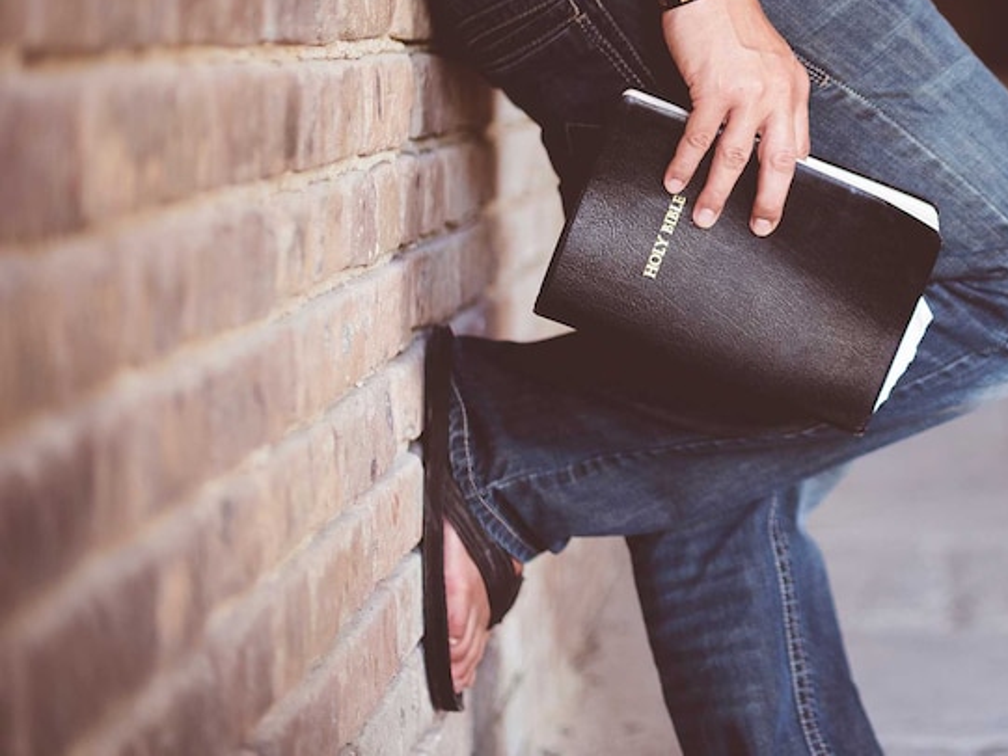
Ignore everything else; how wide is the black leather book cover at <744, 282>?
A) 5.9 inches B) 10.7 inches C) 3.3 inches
A) 5.9 inches
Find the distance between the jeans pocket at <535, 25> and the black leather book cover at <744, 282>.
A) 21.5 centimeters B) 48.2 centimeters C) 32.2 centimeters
A) 21.5 centimeters
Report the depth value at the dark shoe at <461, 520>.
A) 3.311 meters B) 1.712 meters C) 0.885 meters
B) 1.712 meters
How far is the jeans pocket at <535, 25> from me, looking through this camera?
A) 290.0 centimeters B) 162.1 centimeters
B) 162.1 centimeters
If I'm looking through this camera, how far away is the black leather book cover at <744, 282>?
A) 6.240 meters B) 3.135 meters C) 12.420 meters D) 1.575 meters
D) 1.575 meters
